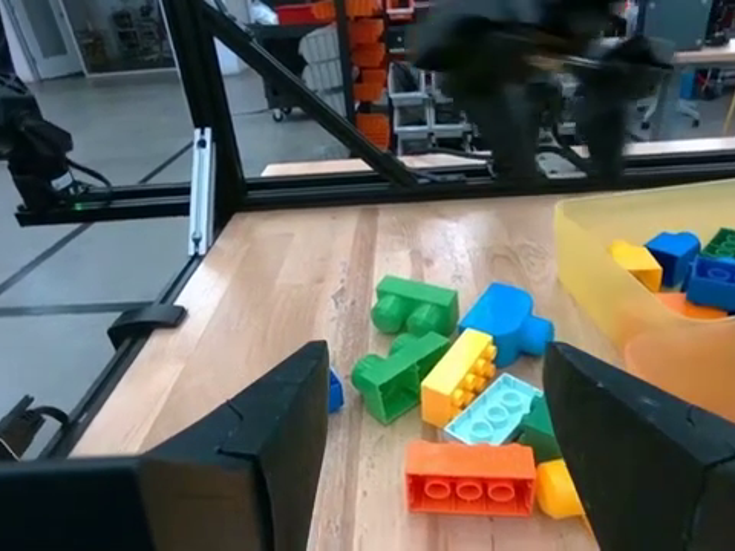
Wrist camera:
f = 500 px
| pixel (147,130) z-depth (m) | 3.84 |
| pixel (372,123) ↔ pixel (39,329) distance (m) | 1.72 |
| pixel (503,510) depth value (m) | 0.24 |
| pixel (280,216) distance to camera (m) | 0.61 |
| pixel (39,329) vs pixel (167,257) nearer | pixel (39,329) |
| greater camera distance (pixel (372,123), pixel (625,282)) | pixel (372,123) |
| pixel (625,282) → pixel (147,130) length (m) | 4.13 |
